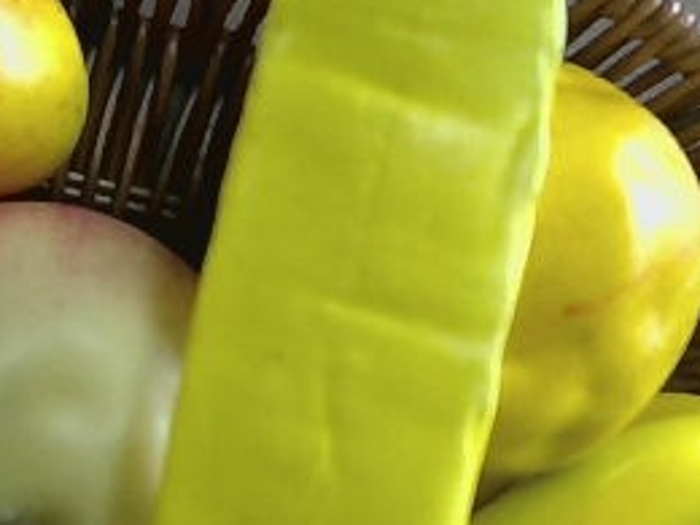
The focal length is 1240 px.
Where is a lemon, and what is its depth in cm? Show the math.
Position in the image: (615, 281)
Edges: (578, 456), (646, 108)
Apparent size = √((646 - 578)² + (456 - 108)²) = 355 px
Actual size ≈ 5.0 cm
Distance = focal length · actual size / apparent size = 1240 · 5.0 / 355 = 17.5 cm
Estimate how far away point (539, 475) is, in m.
0.181
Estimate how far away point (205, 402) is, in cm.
12.9
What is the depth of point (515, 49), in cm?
13.2
